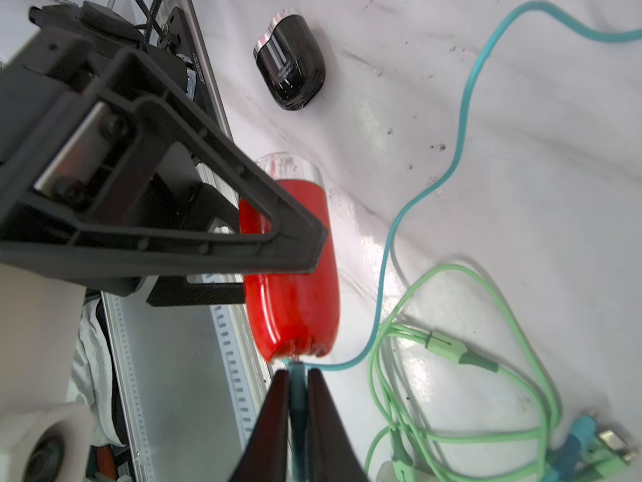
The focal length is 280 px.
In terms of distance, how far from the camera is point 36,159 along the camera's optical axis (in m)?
0.06

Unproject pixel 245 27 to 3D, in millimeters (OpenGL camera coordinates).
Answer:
(-84, 219, -290)

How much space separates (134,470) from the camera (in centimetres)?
57.6

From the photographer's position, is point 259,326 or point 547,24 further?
point 547,24

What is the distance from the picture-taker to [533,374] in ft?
0.60

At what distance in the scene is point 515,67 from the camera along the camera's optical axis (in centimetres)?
17.1

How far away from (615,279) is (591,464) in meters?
0.10

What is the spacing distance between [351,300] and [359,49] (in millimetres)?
194

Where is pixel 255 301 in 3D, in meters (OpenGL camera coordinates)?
(-0.022, -0.019, -0.091)

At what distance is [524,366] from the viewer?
0.18 m

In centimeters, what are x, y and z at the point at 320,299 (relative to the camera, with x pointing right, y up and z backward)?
(-0.1, -1.7, -9.1)

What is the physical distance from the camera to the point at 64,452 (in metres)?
0.09

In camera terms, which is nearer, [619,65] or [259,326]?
[259,326]

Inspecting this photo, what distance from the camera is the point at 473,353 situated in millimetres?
197

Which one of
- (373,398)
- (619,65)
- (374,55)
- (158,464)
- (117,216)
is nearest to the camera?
(117,216)

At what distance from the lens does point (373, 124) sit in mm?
221

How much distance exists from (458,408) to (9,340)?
24.5cm

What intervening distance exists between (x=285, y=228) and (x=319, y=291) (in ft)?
0.08

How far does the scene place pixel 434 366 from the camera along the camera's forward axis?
0.21 meters

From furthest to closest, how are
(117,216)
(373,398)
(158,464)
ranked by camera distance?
(158,464) → (373,398) → (117,216)

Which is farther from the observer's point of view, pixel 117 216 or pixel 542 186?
pixel 542 186

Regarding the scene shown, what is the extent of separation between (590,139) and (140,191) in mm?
214

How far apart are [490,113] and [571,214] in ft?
0.23
